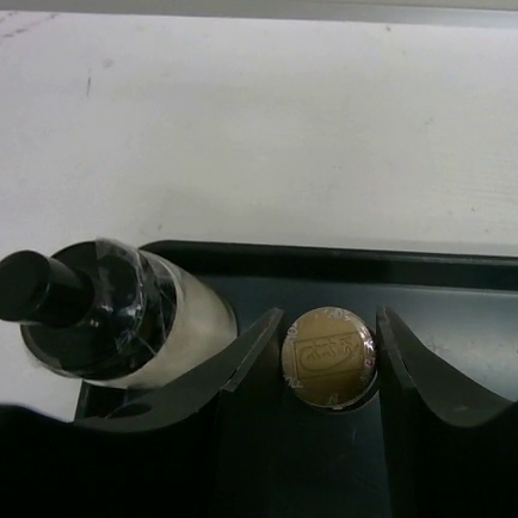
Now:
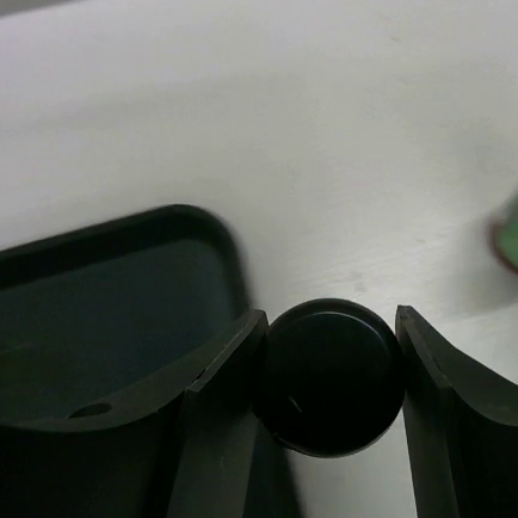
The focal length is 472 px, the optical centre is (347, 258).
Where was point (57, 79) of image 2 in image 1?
[502, 96]
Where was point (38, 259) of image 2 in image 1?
[484, 272]
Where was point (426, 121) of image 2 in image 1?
out of view
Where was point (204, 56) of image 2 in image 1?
out of view
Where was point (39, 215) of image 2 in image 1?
[467, 223]
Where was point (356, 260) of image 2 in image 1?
out of view
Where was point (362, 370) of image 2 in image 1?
moved
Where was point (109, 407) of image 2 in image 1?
on the gripper
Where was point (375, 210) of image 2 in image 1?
out of view
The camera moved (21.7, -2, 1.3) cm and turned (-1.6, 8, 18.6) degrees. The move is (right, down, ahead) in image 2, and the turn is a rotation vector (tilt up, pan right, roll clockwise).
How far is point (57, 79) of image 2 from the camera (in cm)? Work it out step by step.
In image 1: (502, 96)
Lens distortion: small
Without the rotation = (502, 96) rotated by (1.6, -8, -18.6) degrees = (374, 56)
Disparity in x = 374 − 57 = 317 px
Pixels from centre = 374 − 347 = 27 px
Depth = (focal length × move right − pixels from centre × move ahead) / disparity = (472 × 21.7 − 27 × 1.3) / 317 = (10242.4 − 35.1) / 317 = 10207.3 / 317 = 32.2 cm
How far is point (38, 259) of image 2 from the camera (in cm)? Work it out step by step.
In image 1: (484, 272)
Lens distortion: small
Without the rotation = (484, 272) rotated by (1.6, -8, -18.6) degrees = (411, 226)
Disparity in x = 411 − 38 = 373 px
Pixels from centre = 411 − 347 = 64 px
Depth = (focal length × move right − pixels from centre × move ahead) / disparity = (472 × 21.7 − 64 × 1.3) / 373 = (10242.4 − 83.2) / 373 = 10159.2 / 373 = 27.2 cm
